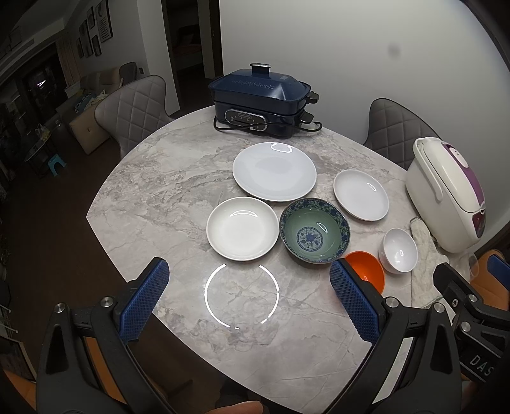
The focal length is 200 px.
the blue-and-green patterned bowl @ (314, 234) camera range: 41.2 cm
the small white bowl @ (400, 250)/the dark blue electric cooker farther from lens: the dark blue electric cooker
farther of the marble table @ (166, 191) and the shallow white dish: the marble table
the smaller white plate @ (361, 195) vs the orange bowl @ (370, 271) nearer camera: the orange bowl
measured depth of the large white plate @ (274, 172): 52.1 cm
